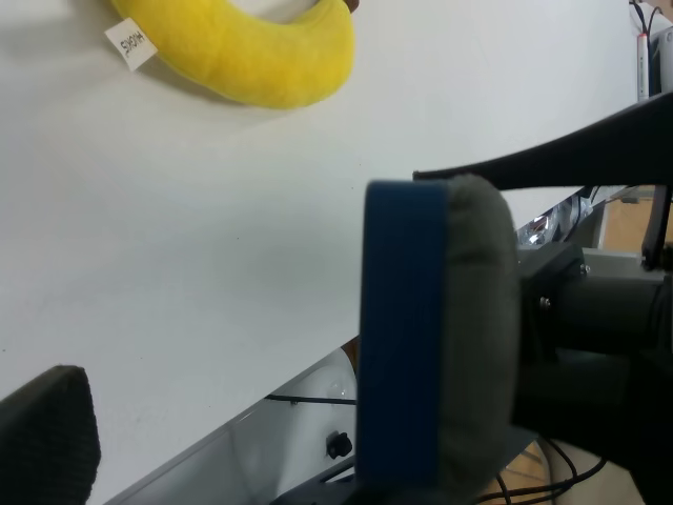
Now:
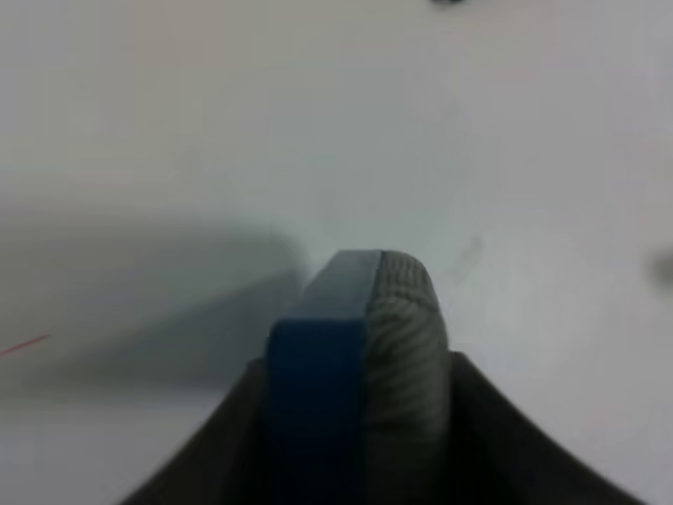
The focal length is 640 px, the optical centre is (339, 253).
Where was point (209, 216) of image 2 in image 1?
out of view
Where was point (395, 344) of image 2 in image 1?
moved
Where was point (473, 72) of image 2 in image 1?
out of view
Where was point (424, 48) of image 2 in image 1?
out of view
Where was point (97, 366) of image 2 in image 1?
out of view
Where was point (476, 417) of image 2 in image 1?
on the gripper
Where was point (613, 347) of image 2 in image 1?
out of view
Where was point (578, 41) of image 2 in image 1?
out of view
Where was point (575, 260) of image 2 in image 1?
out of view
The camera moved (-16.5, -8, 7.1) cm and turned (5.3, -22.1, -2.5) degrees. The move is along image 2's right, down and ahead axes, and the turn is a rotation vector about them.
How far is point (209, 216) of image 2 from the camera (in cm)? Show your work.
In image 1: out of view, so can't triangulate
Depth by eye ≈ 20.4 cm
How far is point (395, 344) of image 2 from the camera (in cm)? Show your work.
In image 1: it moved, so can't triangulate
Depth by eye ≈ 8.6 cm
